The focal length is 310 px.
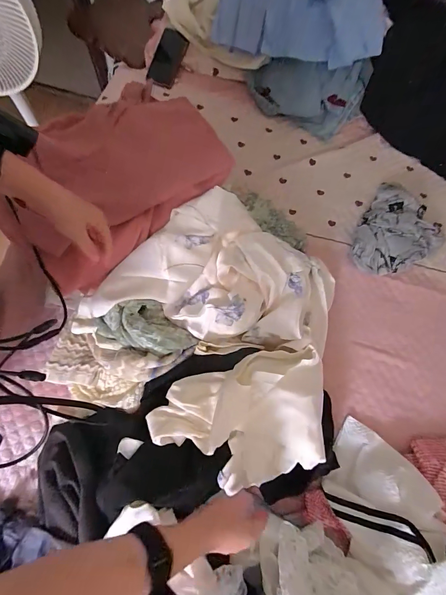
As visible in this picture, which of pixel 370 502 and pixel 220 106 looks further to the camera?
pixel 220 106

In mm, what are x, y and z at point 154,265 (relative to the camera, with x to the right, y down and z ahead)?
(-124, -58, 557)

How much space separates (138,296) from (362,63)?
871 millimetres

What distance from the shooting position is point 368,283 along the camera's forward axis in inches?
27.44

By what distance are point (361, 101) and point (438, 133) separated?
0.751ft

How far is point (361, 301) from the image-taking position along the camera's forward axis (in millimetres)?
689

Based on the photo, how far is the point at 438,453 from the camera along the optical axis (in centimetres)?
55.6

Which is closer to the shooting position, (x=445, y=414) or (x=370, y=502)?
(x=370, y=502)

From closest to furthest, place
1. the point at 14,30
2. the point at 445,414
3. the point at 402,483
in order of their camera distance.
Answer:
the point at 402,483
the point at 445,414
the point at 14,30

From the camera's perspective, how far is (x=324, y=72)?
0.83 m

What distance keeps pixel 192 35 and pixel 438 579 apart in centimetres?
127.1

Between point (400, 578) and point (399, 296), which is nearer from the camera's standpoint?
point (400, 578)

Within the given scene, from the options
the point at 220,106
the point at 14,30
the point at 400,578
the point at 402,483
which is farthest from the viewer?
the point at 220,106

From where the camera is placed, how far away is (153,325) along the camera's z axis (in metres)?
0.53

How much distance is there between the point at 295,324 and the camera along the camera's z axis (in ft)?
1.86

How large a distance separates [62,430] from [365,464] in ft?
1.72

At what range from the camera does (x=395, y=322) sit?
0.68 meters

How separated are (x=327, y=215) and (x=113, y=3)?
1.04 m

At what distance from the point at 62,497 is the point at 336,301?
0.63 meters

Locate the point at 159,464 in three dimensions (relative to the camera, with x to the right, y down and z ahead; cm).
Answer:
(-10.4, 27.1, 49.4)

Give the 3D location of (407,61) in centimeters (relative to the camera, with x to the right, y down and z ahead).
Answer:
(49.4, -63.1, 81.7)

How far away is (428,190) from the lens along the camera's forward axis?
2.687 feet

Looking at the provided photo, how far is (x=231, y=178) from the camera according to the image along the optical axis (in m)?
0.79
